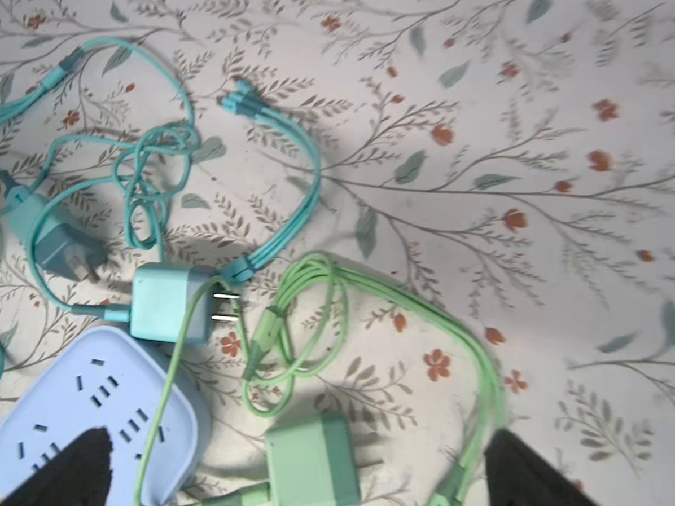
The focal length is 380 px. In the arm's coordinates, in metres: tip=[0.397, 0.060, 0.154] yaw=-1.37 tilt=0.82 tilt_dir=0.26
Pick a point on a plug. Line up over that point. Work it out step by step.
Plug: at (308, 447)
Where the gripper would land: (309, 410)
Gap right in the picture ≈ 0.000 m
Gap up in the picture ≈ -0.015 m
Picture right, in the arm's axes = (cos(yaw), sin(yaw)) = (cos(-1.37), sin(-1.37)) = (0.199, -0.980)
Picture up, in the arm's axes = (-sin(yaw), cos(yaw)) = (0.980, 0.199)
Move = gap right × picture right + gap up × picture up = 0.000 × (0.199, -0.980) + (-0.015) × (0.980, 0.199) = (-0.015, -0.003) m
New position = tip + move = (0.397, 0.060) + (-0.015, -0.003) = (0.382, 0.057) m
Distance to move = √((-0.015)² + (-0.003)²) = 0.015 m
Lined up before moving (within 0.02 m)? 0.015 < 0.02, so yes
